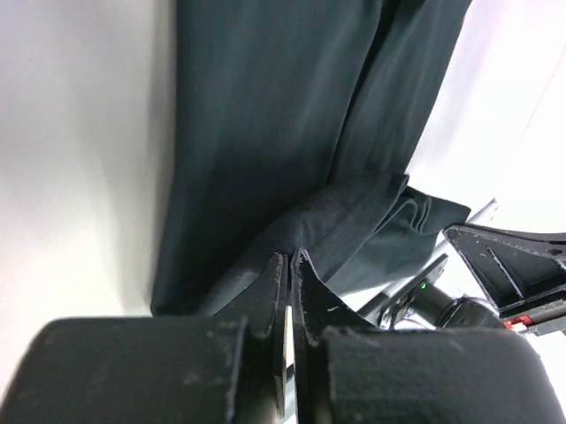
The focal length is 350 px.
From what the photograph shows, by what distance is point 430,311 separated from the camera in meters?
0.58

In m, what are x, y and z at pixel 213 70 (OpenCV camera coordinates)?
(-0.032, -0.062, 0.150)

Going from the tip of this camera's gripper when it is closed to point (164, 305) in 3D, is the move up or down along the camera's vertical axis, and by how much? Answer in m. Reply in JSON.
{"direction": "down", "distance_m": 0.036}

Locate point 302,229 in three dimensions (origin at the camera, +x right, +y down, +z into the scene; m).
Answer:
(0.009, 0.009, 0.195)

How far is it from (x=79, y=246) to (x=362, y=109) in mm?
192

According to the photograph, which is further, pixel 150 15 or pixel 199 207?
pixel 199 207

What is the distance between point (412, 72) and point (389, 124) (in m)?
0.04

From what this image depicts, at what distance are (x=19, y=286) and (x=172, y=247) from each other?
69mm

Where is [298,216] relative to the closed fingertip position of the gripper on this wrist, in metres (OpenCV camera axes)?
(0.005, -0.017, 0.053)

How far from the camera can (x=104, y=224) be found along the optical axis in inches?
6.54

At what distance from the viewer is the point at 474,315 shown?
0.54 metres

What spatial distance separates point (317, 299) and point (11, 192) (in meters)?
0.13

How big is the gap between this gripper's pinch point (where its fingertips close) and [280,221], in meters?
0.06

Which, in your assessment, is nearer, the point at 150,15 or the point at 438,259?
the point at 150,15

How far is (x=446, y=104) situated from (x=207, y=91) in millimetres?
273

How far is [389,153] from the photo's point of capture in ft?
0.96

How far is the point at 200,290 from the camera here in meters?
0.21

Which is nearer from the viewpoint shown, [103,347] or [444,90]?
[103,347]

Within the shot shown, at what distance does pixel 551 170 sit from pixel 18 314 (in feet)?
2.60

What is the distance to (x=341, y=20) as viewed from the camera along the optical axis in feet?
0.61

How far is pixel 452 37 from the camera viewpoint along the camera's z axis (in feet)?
0.90

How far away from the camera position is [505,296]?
295mm

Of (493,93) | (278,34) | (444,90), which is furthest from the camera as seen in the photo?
(493,93)

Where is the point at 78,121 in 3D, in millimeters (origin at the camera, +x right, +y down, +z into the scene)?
(-83, -36, 136)

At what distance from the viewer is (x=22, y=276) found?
0.501ft

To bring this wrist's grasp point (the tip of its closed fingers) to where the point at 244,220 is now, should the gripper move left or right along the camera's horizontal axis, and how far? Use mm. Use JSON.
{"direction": "left", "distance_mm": 27}

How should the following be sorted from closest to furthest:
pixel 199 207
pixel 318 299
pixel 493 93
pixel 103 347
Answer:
pixel 103 347
pixel 318 299
pixel 199 207
pixel 493 93
